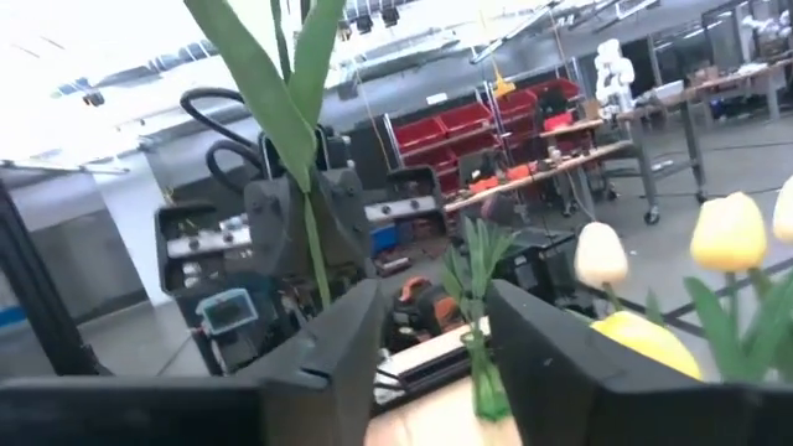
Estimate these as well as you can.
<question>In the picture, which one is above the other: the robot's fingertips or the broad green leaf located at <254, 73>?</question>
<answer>The broad green leaf located at <254, 73> appears above the robot's fingertips in the picture.</answer>
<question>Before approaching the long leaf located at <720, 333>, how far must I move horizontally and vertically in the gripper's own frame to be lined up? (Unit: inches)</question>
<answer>Move the gripper 7.2 in right and 3.5 in down.</answer>
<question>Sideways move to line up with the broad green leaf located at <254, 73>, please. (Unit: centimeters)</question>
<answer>Estimate: 6.3 cm left.</answer>
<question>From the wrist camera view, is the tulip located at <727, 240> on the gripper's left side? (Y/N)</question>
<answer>N.</answer>
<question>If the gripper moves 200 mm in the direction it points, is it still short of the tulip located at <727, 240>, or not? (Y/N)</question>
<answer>N.</answer>
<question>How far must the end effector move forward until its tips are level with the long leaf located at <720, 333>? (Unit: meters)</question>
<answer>Approximately 0.105 m.</answer>
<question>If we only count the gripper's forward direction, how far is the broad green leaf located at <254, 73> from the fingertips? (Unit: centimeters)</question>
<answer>Looks like 6.0 cm.</answer>
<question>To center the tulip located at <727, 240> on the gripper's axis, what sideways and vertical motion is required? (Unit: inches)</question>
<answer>The in-plane displacement from the gripper axis to the tulip located at <727, 240> amounts to 7.1 in right and 1.3 in down.</answer>
